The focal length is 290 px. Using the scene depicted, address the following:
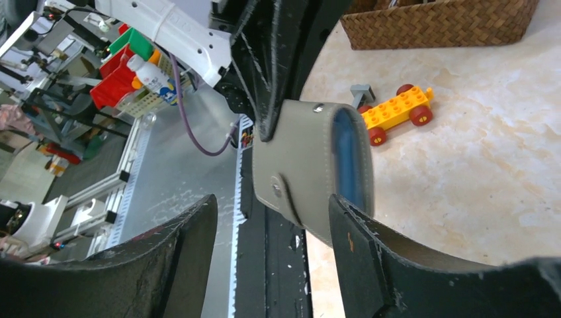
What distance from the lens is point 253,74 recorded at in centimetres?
22.1

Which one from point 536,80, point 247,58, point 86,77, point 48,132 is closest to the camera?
point 247,58

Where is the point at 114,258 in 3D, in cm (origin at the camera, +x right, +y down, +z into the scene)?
(-4.1, 2.4, 7.0)

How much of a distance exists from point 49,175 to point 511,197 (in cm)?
465.1

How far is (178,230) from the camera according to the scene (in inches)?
3.67

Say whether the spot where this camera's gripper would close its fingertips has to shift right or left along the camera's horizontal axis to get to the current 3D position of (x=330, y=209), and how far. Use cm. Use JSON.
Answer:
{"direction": "right", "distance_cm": 2.8}

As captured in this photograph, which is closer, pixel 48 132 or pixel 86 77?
pixel 86 77

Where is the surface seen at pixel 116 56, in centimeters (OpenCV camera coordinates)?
(-49.4, -31.4, 85.3)

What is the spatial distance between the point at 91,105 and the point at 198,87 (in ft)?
6.970

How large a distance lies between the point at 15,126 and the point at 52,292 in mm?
3688

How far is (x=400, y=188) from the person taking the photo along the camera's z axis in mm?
366

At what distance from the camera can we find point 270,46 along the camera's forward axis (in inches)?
7.87

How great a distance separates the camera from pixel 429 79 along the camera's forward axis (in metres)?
0.421

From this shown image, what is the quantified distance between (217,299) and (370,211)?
1.148 ft

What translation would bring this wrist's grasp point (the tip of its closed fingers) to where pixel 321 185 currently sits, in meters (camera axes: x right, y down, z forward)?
(0.027, -0.007, 0.012)

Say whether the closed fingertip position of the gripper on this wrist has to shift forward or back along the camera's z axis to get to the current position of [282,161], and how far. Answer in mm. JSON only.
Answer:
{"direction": "forward", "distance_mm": 46}

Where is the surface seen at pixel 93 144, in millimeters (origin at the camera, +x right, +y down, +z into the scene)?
(-2162, -195, 3276)

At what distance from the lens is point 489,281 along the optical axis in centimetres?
4.1

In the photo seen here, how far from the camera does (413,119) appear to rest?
15.02 inches

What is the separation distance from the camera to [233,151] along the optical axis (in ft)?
1.918

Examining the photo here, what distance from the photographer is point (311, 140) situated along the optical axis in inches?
6.46

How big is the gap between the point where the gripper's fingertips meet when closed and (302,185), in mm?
34

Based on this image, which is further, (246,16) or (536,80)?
(536,80)

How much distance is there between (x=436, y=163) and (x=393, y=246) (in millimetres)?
320

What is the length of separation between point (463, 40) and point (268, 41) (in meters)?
0.346

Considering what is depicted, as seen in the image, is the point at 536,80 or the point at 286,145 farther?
the point at 536,80

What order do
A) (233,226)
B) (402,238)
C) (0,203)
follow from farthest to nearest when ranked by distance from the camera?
(0,203), (233,226), (402,238)
